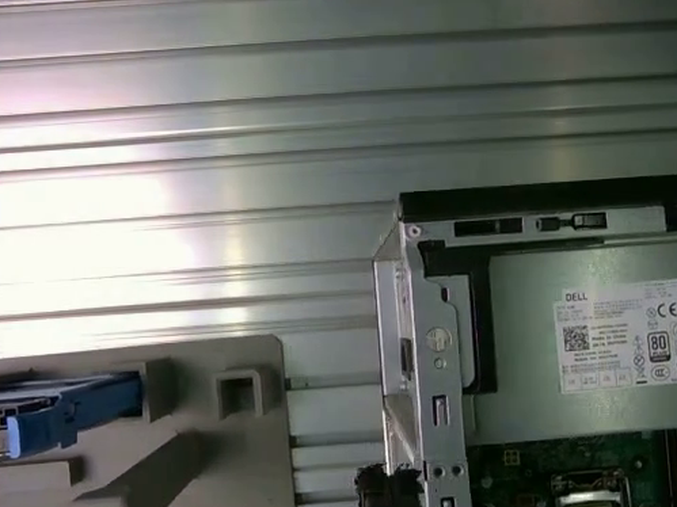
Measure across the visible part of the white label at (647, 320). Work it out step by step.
Physical span ≈ 4.2 cm
Opposite edges: (644, 282), (654, 384)
Span in pixels = sqrt((654 - 644)^2 + (384 - 282)^2) = 102 px
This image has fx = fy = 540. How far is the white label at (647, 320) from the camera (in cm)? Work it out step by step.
Depth = focal length * physical span / span in pixels = 540 * 4.2 / 102 = 22.2 cm
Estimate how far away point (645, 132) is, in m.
0.38
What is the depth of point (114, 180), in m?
0.38
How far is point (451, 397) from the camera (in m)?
0.20
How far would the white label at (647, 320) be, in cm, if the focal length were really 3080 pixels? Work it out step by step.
Depth = focal length * physical span / span in pixels = 3080 * 4.2 / 102 = 126.8 cm
